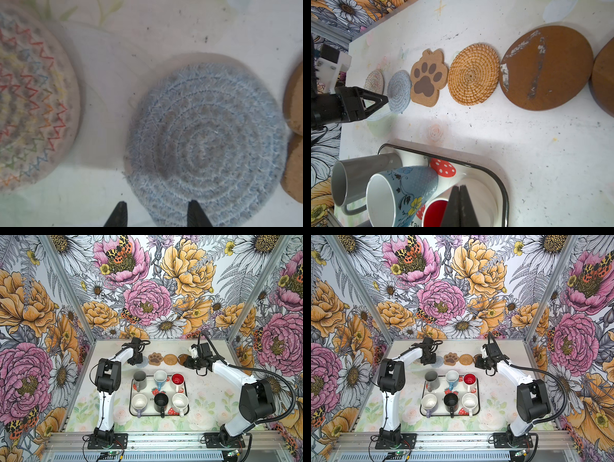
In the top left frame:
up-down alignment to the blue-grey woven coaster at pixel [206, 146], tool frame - Up: 2.0 cm.
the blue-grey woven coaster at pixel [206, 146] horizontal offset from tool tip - Right: 3.2 cm.
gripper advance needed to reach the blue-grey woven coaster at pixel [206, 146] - 2.9 cm.
